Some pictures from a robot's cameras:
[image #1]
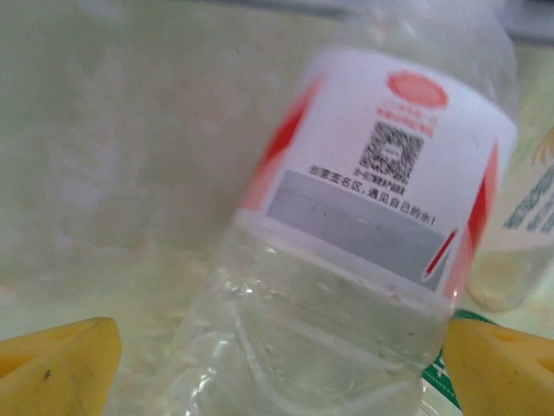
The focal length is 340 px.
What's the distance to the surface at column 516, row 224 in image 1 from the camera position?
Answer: 150 mm
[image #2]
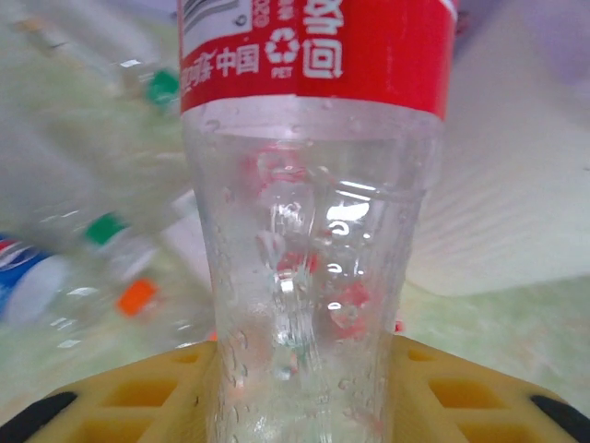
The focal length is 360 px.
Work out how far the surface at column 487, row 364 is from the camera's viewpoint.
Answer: 422 mm
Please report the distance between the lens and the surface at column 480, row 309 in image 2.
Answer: 451 mm
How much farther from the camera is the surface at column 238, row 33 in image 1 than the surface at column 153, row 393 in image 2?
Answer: 62 mm
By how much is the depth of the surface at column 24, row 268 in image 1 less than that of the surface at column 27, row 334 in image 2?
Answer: 159 mm
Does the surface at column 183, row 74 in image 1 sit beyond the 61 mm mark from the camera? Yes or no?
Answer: yes
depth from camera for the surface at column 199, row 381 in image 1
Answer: 121 mm
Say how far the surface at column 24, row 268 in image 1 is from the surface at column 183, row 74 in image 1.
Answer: 88 mm
